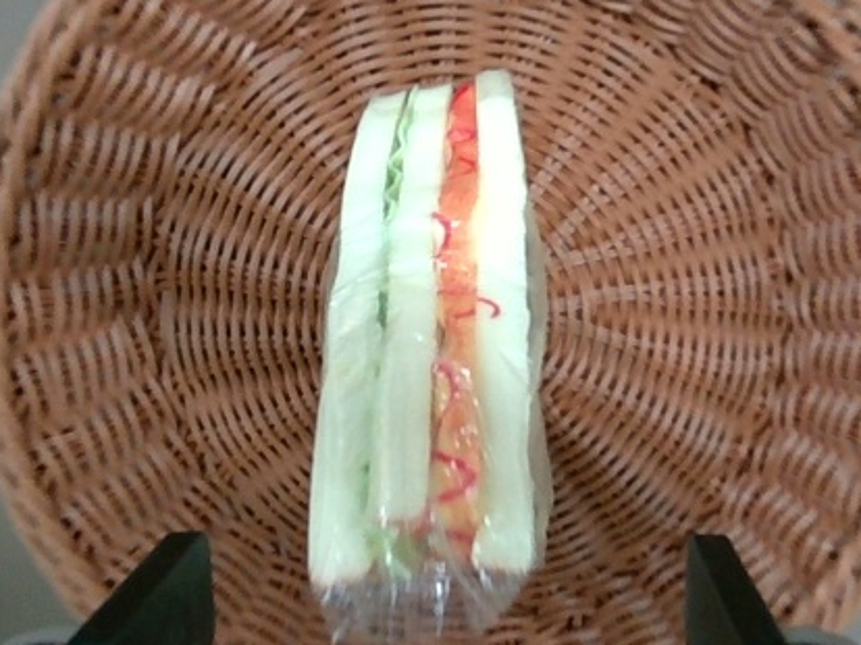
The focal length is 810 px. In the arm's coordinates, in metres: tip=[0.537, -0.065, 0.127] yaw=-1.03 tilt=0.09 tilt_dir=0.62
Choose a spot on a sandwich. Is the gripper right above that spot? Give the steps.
Sandwich: at (429, 363)
Where the gripper would land: (456, 539)
Error right in the picture ≈ -0.006 m
Error up in the picture ≈ 0.035 m
Picture right, in the arm's axes = (cos(yaw), sin(yaw)) = (cos(-1.03), sin(-1.03)) = (0.515, -0.857)
Picture up, in the arm's axes = (-sin(yaw), cos(yaw)) = (0.857, 0.515)
Move = error right * picture right + error up * picture up = -0.006 * (0.515, -0.857) + 0.035 * (0.857, 0.515) = (0.027, 0.023) m
New position = tip + move = (0.537, -0.065) + (0.027, 0.023) = (0.564, -0.042) m
Length of the move = sqrt(0.027^2 + 0.023^2) = 0.035 m
Lined up (within 0.02 m)? 0.035 >= 0.02, so no
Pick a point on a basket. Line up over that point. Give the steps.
Basket: at (758, 277)
Where the gripper would land: (456, 539)
Error right in the picture ≈ 0.095 m
Error up in the picture ≈ 0.047 m
Picture right, in the arm's axes = (cos(yaw), sin(yaw)) = (cos(-1.03), sin(-1.03)) = (0.515, -0.857)
Picture up, in the arm's axes = (-sin(yaw), cos(yaw)) = (0.857, 0.515)
Move = error right * picture right + error up * picture up = 0.095 * (0.515, -0.857) + 0.047 * (0.857, 0.515) = (0.089, -0.057) m
New position = tip + move = (0.537, -0.065) + (0.089, -0.057) = (0.626, -0.122) m
Length of the move = sqrt(0.089^2 + (-0.057)^2) = 0.106 m
Lined up to begin with (within 0.02 m)? 0.106 >= 0.02, so no
